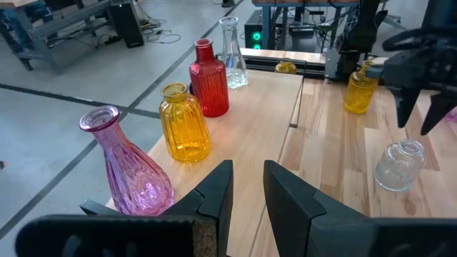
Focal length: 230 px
If a depth image from this camera shows near things brighter, would the pink vase at [140, 185] appear darker than the red vase at [207, 70]?
(A) no (B) yes
(A) no
With focus locked on the red vase at [207, 70], does the pink vase at [140, 185] sit in front of the focus or behind the focus?
(A) behind the focus (B) in front of the focus
(B) in front of the focus
Is the gripper's horizontal pixel coordinate larger or smaller than the red vase at [207, 70]'s, when x is measured from the right edge of the camera image?
(A) smaller (B) larger
(A) smaller
If a loop walks image rows from top to bottom, which of the red vase at [207, 70] or the amber-yellow vase at [186, 134] does it hit first?
(A) the red vase (B) the amber-yellow vase
(A) the red vase
If the photo is cropped starting at the upper edge, would the red vase at [207, 70] be removed before the amber-yellow vase at [186, 134]?
(A) no (B) yes
(B) yes
If the next step is grabbing the red vase at [207, 70], which way, right or left in the camera image, should the gripper head?
(A) right (B) left
(B) left
